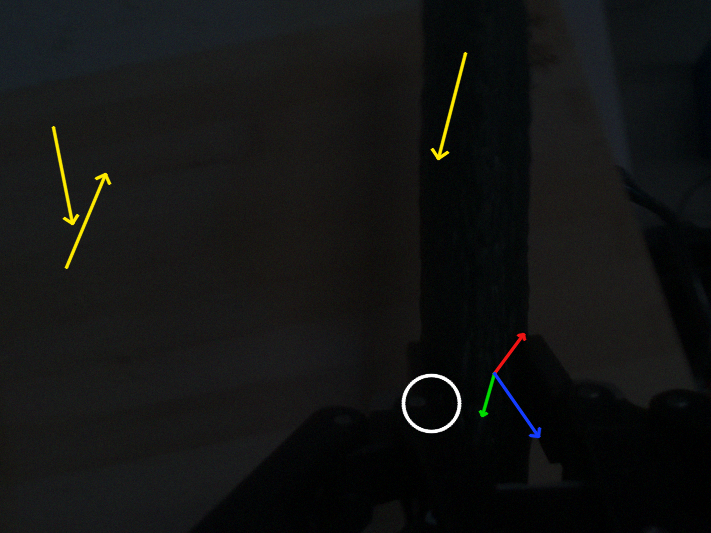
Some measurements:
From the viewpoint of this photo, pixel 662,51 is 104.0 centimeters away.
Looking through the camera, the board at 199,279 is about 34.1 centimeters away.
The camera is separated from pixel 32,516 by 31.3 centimeters.
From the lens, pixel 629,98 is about 102.2 centimeters away.
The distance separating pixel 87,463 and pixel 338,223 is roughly 16.6 centimeters.
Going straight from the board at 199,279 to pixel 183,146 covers 7.5 centimeters.
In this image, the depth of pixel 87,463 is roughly 31.9 centimeters.
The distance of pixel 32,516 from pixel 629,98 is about 97.6 centimeters.
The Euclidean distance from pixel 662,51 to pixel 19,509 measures 105.6 centimeters.
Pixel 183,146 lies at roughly 36.1 centimeters from the camera.
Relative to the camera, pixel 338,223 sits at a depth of 34.5 centimeters.
